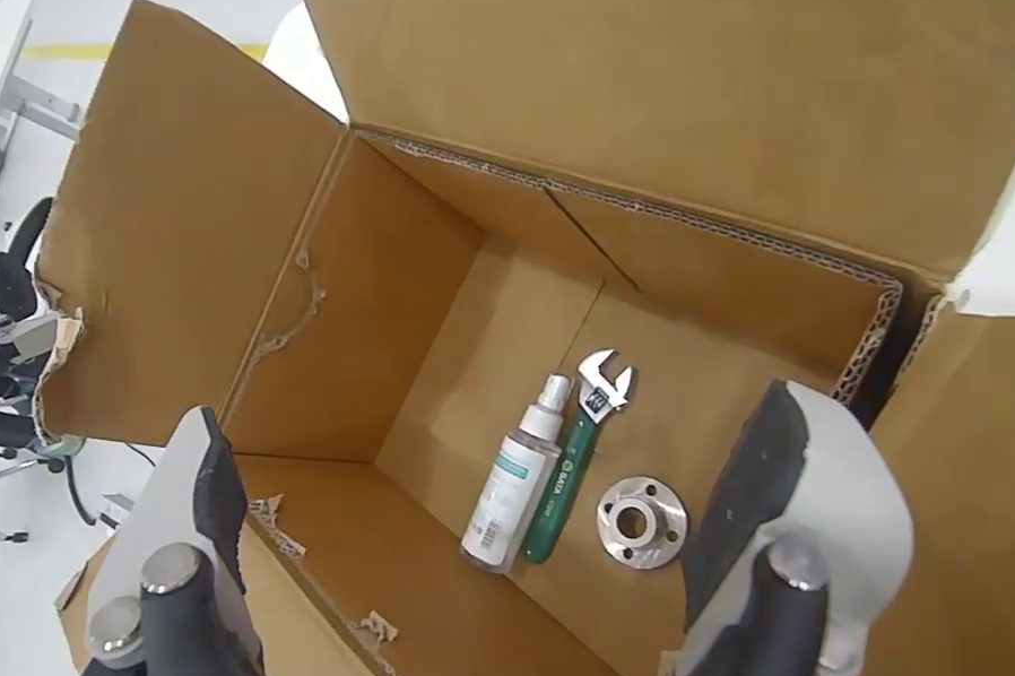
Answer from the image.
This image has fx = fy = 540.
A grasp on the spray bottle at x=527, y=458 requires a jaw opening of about 3.7 cm.
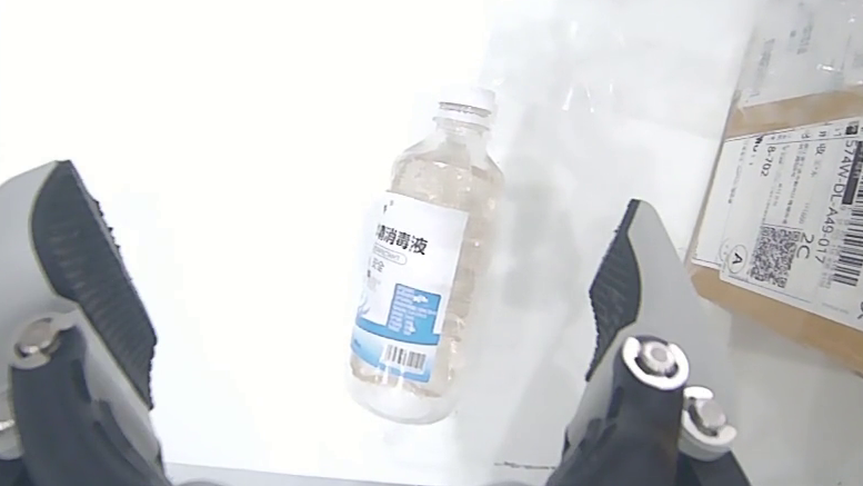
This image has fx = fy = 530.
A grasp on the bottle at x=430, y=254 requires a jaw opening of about 6.1 cm.
